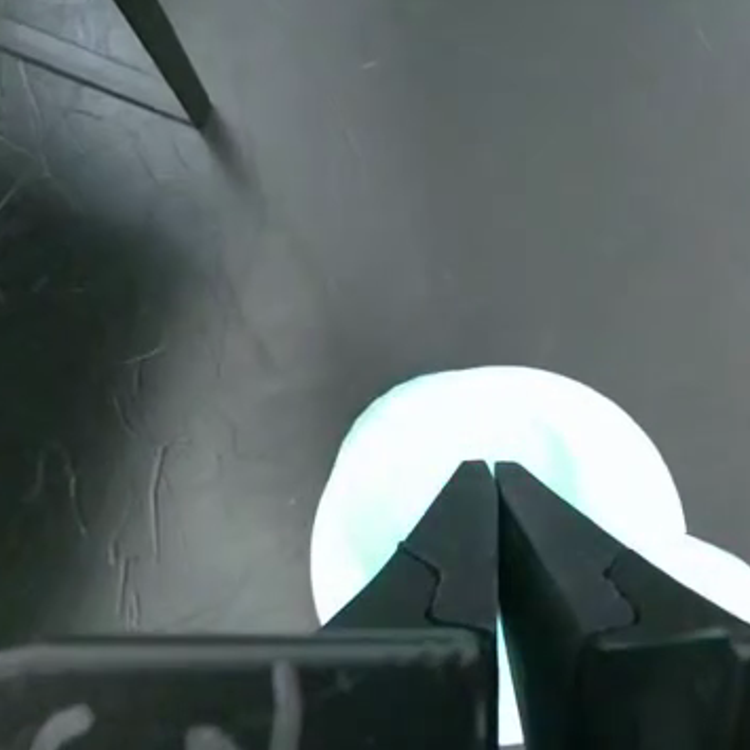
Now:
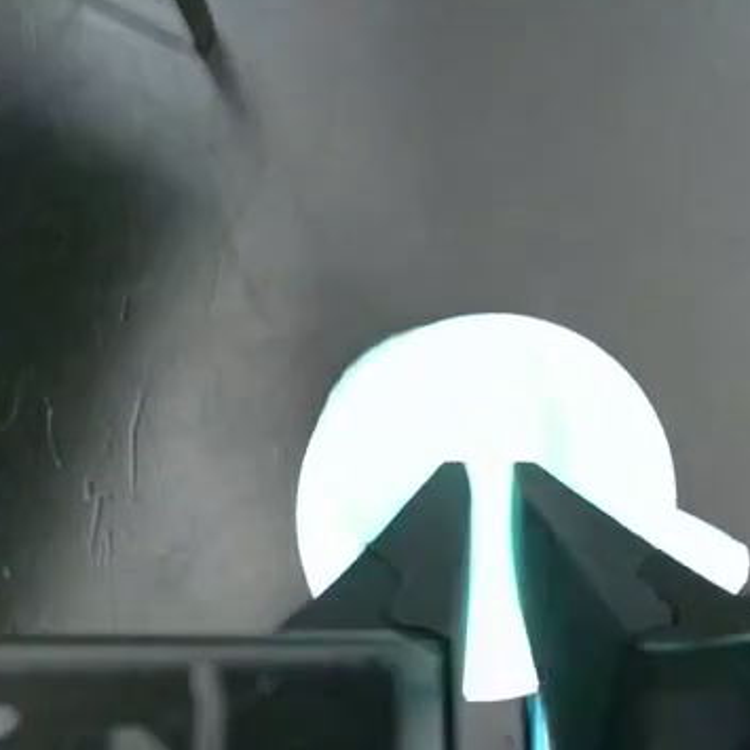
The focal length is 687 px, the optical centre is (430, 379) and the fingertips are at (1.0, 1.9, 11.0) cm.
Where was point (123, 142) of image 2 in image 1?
[127, 212]
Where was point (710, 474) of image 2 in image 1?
[714, 498]
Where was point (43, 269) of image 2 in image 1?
[58, 341]
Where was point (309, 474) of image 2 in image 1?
[321, 521]
